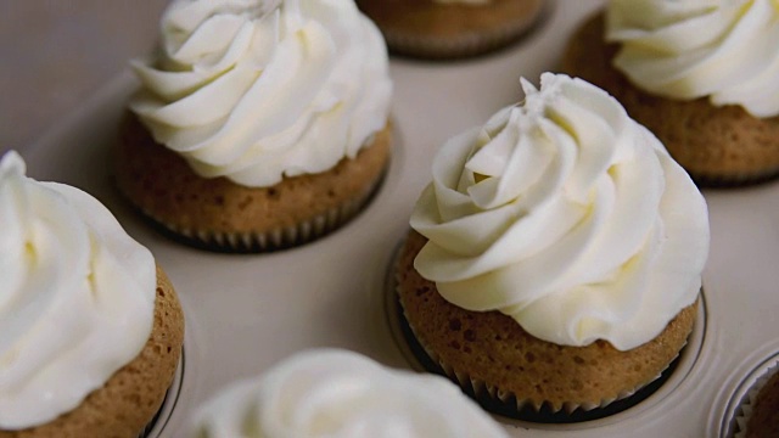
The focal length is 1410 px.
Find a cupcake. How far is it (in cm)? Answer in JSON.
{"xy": [554, 253], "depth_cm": 30.2}
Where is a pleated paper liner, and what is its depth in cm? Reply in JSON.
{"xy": [521, 405], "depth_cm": 31.3}
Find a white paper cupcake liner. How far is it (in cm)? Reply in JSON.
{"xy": [503, 394], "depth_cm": 31.2}
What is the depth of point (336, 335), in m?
0.332
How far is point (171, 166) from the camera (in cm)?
34.9
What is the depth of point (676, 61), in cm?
35.4
